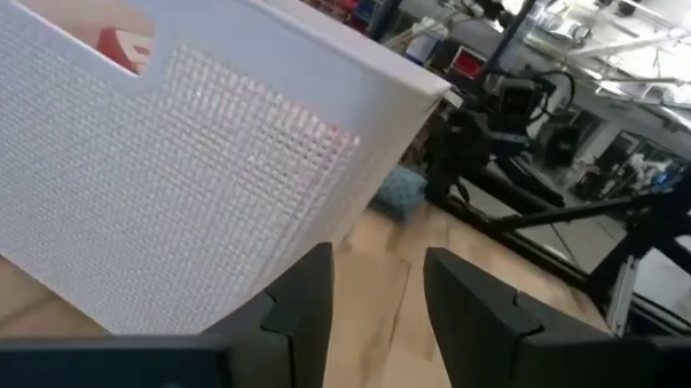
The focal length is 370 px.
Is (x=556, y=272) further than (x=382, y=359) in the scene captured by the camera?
Yes

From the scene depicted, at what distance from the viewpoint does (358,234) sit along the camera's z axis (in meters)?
0.416

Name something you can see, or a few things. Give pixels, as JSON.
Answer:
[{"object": "case", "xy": [126, 47]}]

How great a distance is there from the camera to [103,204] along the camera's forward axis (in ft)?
0.565

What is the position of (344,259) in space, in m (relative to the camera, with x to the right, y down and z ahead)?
(-0.001, 0.064, 0.365)

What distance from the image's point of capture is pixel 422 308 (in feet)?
1.166

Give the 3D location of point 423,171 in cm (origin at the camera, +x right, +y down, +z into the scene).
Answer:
(12.3, -3.6, 58.9)

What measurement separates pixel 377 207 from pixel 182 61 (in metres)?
0.371

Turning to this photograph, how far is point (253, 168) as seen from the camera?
5.70 inches

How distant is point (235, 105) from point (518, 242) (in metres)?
0.566

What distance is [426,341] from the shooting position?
1.050 ft

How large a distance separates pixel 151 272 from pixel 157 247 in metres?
0.016

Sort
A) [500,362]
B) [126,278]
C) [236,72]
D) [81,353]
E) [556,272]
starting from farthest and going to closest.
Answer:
[556,272] → [126,278] → [236,72] → [500,362] → [81,353]

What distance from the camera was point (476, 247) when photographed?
533mm

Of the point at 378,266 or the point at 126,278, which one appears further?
the point at 378,266

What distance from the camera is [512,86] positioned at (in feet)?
1.760

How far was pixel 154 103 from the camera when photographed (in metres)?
0.146
